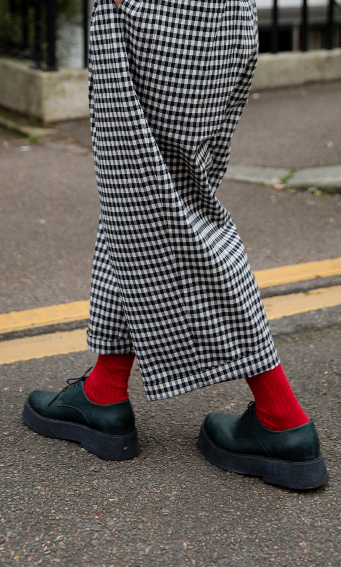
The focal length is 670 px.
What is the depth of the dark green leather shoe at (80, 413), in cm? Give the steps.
Edge pixels: (25, 401), (139, 446)
Actual span across the line of sight ~ 36.3 cm
Span in pixels = sqrt((139 - 25)**2 + (446 - 401)**2) = 123 px
Depth = focal length * actual span / span in pixels = 670 * 36.3 / 123 = 197.7 cm
